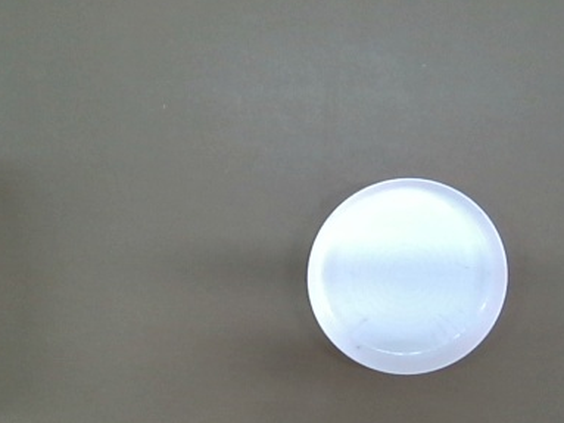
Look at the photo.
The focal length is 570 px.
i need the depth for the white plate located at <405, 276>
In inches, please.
Around 21.2 in

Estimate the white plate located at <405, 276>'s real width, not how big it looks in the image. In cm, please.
Around 18.6 cm

